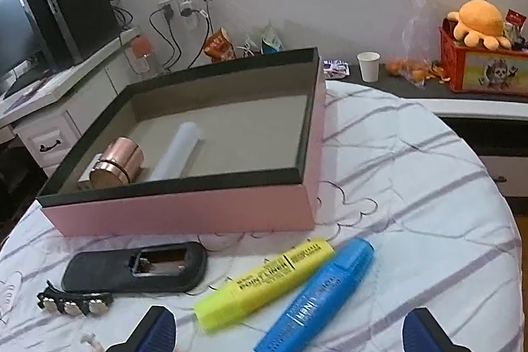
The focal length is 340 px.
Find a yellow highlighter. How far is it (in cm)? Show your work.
Pixel: (267, 282)
Endpoints: (200, 322), (329, 244)
Span in the image = √((329 − 200)² + (322 − 244)²) = 151 px
Actual span ≈ 10.2 cm
Distance from the camera = focal length × actual span / span in the image = 340 × 10.2 / 151 = 23.0 cm
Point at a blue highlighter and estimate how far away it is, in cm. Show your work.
Pixel: (331, 287)
Endpoints: (302, 291), (334, 316)
Span in the image = √((334 − 302)² + (316 − 291)²) = 41 px
Actual span ≈ 2.5 cm
Distance from the camera = focal length × actual span / span in the image = 340 × 2.5 / 41 = 20.7 cm
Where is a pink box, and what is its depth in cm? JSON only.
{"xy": [252, 172], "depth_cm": 22.8}
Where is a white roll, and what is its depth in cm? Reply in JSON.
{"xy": [187, 135], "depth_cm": 34.9}
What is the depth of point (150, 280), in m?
0.244
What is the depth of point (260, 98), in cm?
41.1
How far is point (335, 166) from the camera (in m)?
0.302
